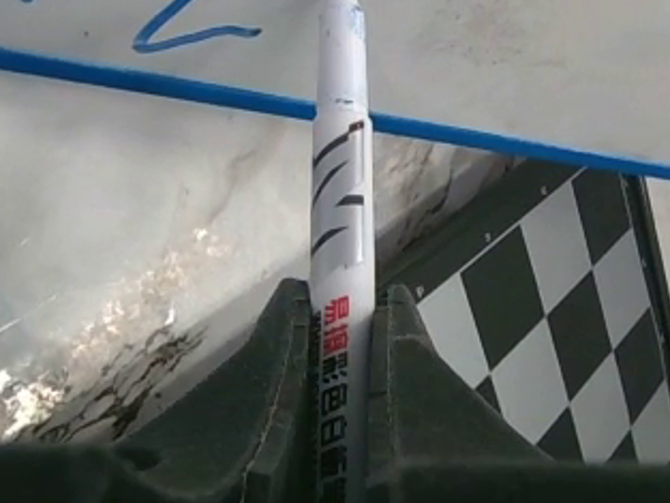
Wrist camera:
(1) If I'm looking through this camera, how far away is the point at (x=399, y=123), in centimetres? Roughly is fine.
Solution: roughly 18cm
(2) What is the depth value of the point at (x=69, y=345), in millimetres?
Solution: roughly 191mm
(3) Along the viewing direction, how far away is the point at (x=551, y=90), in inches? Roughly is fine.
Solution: roughly 7in
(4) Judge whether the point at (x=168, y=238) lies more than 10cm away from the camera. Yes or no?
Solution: yes
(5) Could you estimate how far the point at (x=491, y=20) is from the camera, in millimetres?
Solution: roughly 160mm
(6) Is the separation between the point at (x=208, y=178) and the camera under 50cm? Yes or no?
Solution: yes
